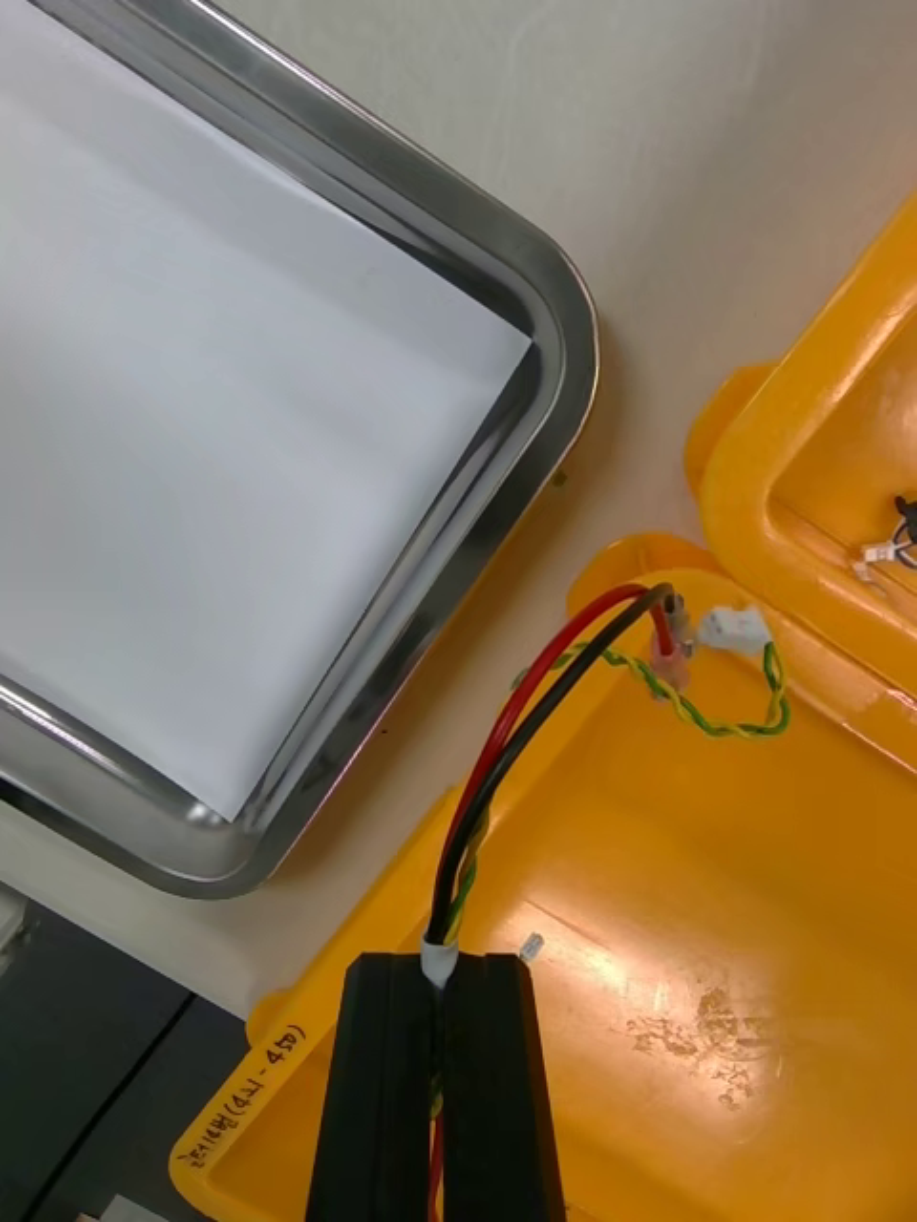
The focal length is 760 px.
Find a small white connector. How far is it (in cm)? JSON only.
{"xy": [749, 631], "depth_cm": 17.8}
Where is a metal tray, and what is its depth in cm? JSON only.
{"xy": [48, 766], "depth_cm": 28.0}
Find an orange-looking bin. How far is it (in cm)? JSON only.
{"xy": [715, 978], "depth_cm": 29.5}
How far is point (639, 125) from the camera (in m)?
0.20
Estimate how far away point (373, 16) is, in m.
0.20
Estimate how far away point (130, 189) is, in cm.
22.4
